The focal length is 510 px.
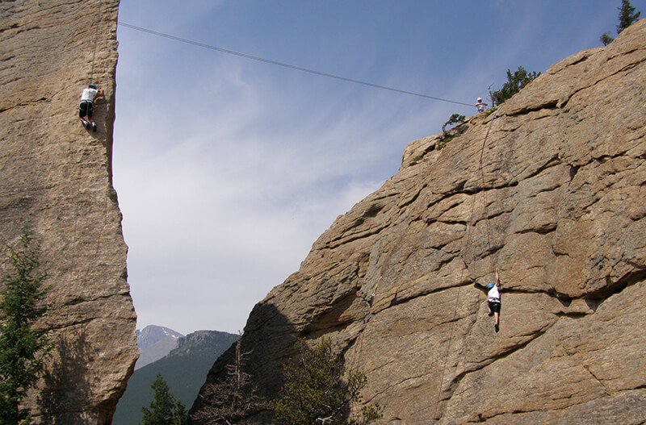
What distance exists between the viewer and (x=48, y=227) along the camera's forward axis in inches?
690

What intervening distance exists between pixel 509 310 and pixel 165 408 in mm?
24852

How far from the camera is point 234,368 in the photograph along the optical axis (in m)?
27.6

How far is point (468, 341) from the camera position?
18266mm

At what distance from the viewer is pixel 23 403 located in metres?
14.8

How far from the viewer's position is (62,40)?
73.4ft

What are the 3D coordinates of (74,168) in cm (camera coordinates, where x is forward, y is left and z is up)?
(1880, 919, 161)

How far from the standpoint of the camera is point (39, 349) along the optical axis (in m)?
15.2

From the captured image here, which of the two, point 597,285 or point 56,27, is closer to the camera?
point 597,285

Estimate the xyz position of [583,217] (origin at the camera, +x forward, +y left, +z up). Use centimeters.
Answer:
(1683, -863, -16)

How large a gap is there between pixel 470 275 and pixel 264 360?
1280 centimetres

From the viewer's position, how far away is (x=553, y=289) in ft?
55.6

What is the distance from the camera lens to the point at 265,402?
25.3m

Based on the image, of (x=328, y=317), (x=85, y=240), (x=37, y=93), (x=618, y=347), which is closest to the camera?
(x=618, y=347)

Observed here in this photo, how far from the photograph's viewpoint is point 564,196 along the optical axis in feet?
59.3

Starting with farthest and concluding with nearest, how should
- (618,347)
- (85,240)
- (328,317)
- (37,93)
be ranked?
(328,317) → (37,93) → (85,240) → (618,347)

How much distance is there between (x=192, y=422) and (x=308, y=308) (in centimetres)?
885

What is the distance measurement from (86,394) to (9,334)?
2863 millimetres

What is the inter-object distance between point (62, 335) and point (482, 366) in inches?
539

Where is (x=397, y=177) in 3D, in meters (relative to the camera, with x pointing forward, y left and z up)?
(28.98, -4.26, 1.98)

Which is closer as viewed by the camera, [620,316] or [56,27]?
[620,316]

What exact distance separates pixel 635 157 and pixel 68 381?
18695 mm
